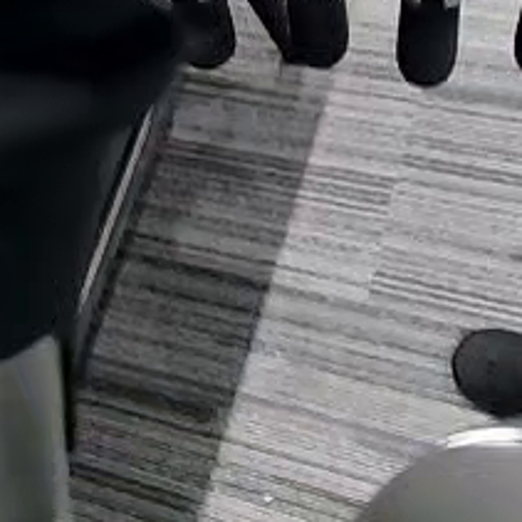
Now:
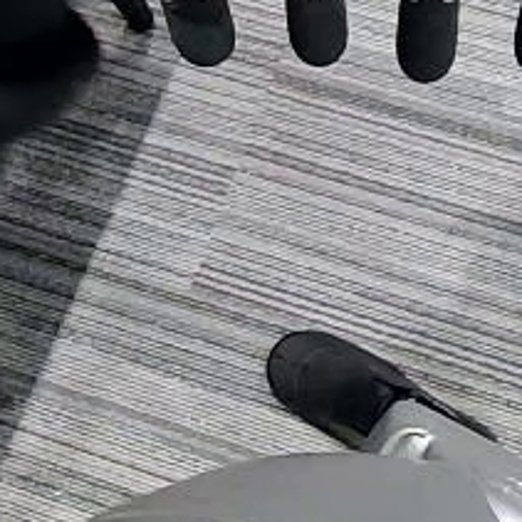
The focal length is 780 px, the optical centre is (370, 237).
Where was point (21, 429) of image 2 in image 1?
[226, 440]
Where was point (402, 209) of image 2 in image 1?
out of view
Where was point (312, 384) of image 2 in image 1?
[501, 380]
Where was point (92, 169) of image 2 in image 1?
[264, 193]
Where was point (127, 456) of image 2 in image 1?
[326, 460]
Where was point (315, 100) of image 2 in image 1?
[464, 106]
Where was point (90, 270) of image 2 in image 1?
[272, 287]
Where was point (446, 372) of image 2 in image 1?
out of view
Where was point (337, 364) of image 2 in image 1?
out of view
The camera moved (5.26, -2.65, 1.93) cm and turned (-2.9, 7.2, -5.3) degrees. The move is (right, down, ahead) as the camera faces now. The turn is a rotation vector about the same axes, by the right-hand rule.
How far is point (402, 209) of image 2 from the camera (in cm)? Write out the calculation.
In image 1: out of view, so can't triangulate
Estimated depth ≈ 59.8 cm
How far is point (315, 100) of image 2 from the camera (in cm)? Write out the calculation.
In image 1: (464, 106)
Lens distortion: small
Without the rotation = (464, 106) rotated by (2.9, -7.2, 5.3) degrees = (380, 71)
Parallax in x = 380 - 315 = 65 px
Pixels from centre = 380 - 370 = 10 px
Depth = (focal length × move right - pixels from centre × move ahead) / parallax = (780 × 5.26 - 10 × 1.93) / 65 = (4102.8 - 19.3) / 65 = 4083.5 / 65 = 62.8 cm
